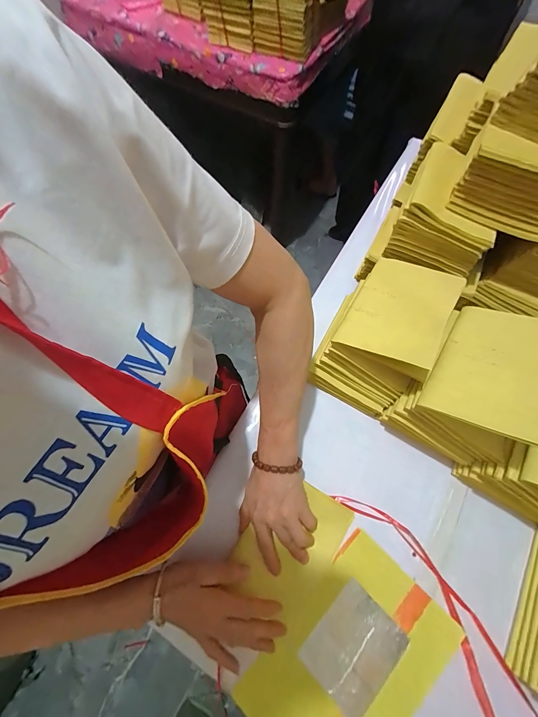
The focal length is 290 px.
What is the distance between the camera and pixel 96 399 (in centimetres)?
16.7

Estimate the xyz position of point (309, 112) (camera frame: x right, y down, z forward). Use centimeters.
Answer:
(21.3, -130.8, 154.4)

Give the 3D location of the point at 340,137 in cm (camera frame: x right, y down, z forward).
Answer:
(37.5, -117.0, 153.3)

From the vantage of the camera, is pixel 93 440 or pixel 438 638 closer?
pixel 93 440

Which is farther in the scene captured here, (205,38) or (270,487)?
(205,38)

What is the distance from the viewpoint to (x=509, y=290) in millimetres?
431

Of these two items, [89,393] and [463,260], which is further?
[463,260]

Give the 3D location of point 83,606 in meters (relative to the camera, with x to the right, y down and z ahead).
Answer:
(-0.185, 0.248, 0.290)

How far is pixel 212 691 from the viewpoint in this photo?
99.7 centimetres

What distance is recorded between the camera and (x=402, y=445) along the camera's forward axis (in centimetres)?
42.8

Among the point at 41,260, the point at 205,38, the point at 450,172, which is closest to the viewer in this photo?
the point at 41,260

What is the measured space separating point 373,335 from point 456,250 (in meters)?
0.171

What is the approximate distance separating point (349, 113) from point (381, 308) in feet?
5.013

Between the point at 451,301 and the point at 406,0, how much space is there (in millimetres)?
1095

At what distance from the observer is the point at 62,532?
163mm

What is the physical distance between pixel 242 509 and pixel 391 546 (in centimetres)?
20.1

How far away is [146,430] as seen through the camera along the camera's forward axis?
0.188m

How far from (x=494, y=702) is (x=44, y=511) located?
0.498 m

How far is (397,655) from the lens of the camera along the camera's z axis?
340 mm

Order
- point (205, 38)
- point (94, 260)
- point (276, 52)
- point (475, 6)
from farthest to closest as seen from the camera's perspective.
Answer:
1. point (205, 38)
2. point (276, 52)
3. point (475, 6)
4. point (94, 260)

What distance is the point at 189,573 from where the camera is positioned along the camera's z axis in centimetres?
31.6

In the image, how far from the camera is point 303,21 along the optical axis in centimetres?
82.7

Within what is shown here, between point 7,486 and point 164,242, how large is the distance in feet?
0.528
